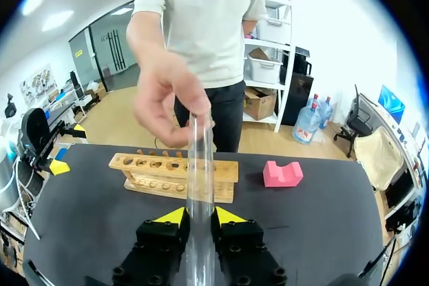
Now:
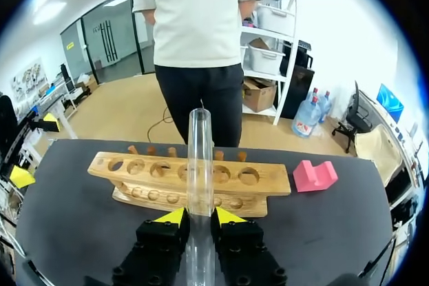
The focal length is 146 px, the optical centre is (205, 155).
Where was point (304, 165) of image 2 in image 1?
[269, 164]
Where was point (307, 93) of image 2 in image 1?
[307, 100]
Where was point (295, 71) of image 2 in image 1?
[294, 78]
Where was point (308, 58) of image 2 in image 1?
[307, 65]
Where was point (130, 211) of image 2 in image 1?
[136, 196]
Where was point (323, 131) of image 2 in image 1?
[324, 137]
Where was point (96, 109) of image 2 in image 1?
[106, 116]
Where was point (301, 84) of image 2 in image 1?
[301, 91]
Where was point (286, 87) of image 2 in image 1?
[286, 94]
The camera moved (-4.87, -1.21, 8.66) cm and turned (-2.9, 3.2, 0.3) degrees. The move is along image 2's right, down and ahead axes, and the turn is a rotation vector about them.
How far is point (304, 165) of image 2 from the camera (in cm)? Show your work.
Match in image 1: (269, 164)
Lens distortion: too large to triangulate
Depth ≈ 19.9 cm
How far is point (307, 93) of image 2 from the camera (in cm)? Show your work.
Match in image 1: (307, 100)
Lens distortion: too large to triangulate
Depth ≈ 124.5 cm
